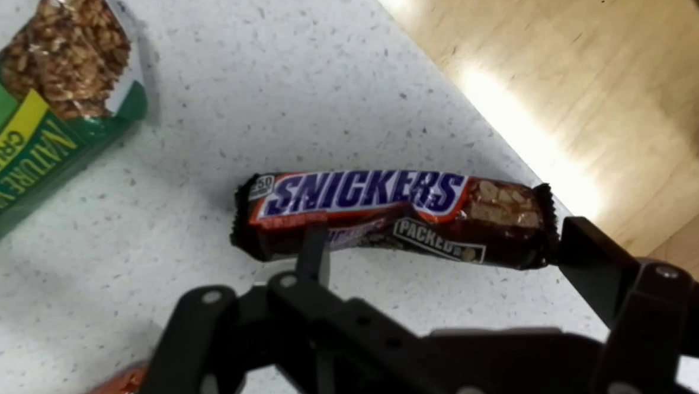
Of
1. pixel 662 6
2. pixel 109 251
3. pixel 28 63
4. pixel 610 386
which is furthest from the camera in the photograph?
pixel 662 6

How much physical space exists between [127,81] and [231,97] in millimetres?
36

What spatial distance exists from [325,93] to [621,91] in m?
0.269

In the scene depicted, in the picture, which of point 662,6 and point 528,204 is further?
point 662,6

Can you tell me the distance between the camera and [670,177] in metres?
0.343

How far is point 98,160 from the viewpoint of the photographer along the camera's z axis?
0.583 feet

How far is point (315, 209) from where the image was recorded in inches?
6.44

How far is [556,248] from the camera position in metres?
0.160

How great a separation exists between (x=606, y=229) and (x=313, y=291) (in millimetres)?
326

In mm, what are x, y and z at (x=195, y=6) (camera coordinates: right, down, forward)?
(-56, -69, 159)

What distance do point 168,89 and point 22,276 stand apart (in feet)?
0.350

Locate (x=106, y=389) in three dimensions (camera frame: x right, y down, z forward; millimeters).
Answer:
(-111, 88, 205)

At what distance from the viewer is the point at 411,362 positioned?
0.260 ft

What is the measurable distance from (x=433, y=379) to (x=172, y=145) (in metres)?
0.142

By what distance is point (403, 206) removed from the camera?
0.164m

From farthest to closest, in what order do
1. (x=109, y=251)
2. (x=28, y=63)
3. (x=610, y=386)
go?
1. (x=109, y=251)
2. (x=28, y=63)
3. (x=610, y=386)

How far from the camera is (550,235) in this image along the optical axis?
0.160 metres

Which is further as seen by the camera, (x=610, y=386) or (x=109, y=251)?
(x=109, y=251)

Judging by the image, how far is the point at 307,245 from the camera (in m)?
0.137

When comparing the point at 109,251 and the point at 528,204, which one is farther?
the point at 109,251

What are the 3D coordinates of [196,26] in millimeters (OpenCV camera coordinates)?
(-56, -63, 161)

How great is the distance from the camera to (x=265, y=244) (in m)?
0.167

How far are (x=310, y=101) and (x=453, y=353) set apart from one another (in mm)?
114
